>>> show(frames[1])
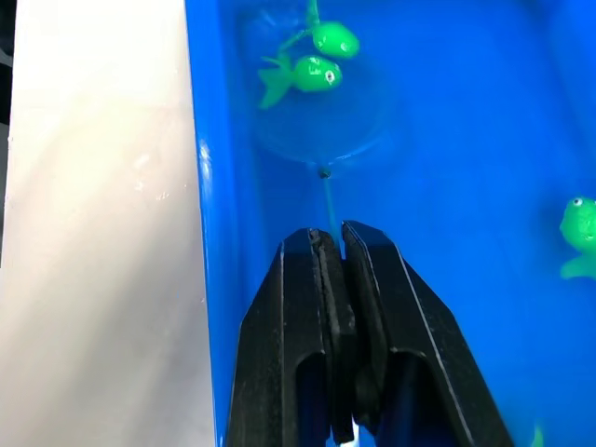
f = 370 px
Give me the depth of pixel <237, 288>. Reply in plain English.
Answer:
The estimated depth of pixel <237, 288> from the camera is 4 inches.
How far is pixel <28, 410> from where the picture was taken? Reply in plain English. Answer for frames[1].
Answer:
The depth at pixel <28, 410> is 6 inches.
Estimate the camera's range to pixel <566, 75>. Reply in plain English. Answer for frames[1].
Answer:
From where the picture was taken, pixel <566, 75> is about 7 inches away.
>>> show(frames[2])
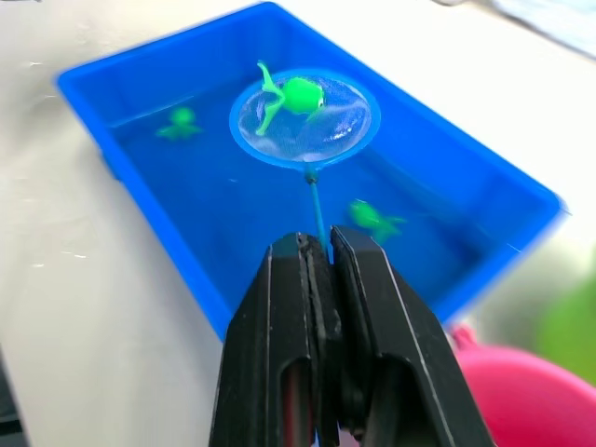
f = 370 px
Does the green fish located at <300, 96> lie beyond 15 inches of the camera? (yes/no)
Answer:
No
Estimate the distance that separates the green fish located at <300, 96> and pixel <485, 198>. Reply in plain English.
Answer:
Measured point to point, the green fish located at <300, 96> and pixel <485, 198> are 6 inches apart.
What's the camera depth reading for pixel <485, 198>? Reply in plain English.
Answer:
Along the camera's viewing axis, pixel <485, 198> is 9 inches out.
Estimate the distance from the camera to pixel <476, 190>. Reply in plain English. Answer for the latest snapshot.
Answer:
The range from the camera to pixel <476, 190> is 10 inches.
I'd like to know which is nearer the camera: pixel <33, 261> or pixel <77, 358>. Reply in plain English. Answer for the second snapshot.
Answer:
Between pixel <33, 261> and pixel <77, 358>, the one that comes first in depth is pixel <77, 358>.
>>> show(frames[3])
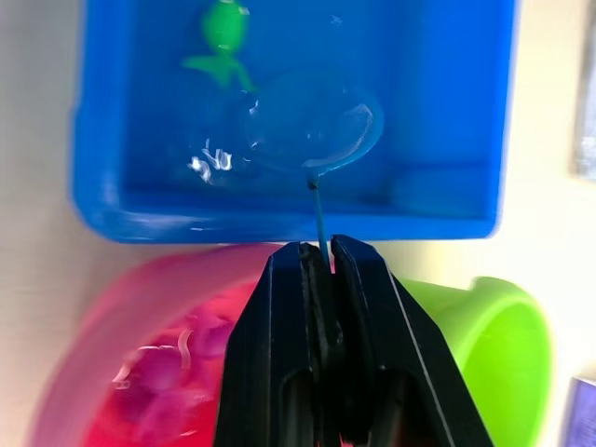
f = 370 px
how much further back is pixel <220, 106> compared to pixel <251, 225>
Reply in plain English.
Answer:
Along the optical axis, pixel <220, 106> is offset behind pixel <251, 225> by 2 inches.
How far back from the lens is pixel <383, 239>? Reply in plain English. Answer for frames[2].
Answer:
The depth of pixel <383, 239> is 10 inches.
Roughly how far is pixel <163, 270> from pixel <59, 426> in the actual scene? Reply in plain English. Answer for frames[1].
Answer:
The real-world distance between pixel <163, 270> and pixel <59, 426> is approximately 3 inches.
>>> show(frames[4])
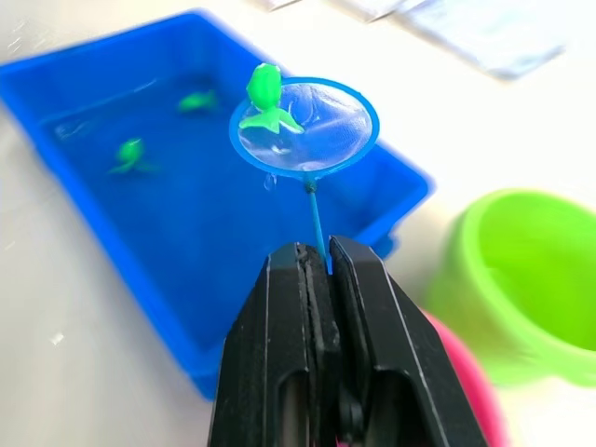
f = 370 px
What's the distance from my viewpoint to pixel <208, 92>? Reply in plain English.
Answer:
The picture puts pixel <208, 92> at a depth of 15 inches.
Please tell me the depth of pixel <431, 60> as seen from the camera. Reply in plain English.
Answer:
From the viewpoint of this photo, pixel <431, 60> is 19 inches away.
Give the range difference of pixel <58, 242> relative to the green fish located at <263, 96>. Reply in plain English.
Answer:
Compared with the green fish located at <263, 96>, pixel <58, 242> is farther from the lens by 4 inches.
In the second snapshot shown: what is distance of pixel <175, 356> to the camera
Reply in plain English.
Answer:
Seen from the camera, pixel <175, 356> lies at a depth of 9 inches.
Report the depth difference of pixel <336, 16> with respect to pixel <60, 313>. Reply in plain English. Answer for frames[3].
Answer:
With pixel <60, 313> set to zero depth, pixel <336, 16> sits at 2 inches.
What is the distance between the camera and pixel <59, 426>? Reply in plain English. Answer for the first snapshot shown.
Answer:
Measured from the camera, pixel <59, 426> is 6 inches away.
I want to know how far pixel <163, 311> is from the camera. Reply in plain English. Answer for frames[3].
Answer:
The distance from the camera to pixel <163, 311> comes out to 5 inches.
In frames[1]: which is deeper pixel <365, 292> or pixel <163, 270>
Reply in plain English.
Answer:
Ranking pixel <365, 292> and pixel <163, 270> by depth, the farther comes out as pixel <163, 270>.
